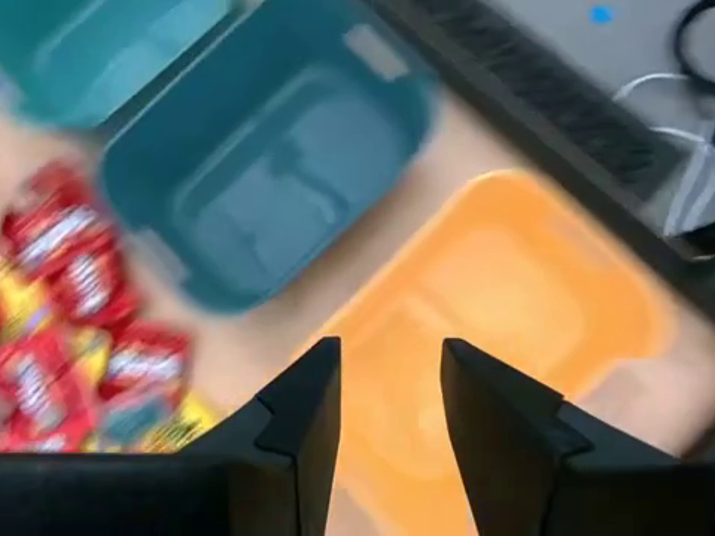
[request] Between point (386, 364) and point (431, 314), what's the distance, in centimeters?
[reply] 4.8
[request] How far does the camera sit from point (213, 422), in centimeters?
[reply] 35.3
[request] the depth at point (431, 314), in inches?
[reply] 14.0
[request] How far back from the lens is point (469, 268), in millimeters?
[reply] 357
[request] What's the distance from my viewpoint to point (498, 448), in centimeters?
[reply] 7.7
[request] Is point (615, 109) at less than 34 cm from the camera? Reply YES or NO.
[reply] NO.
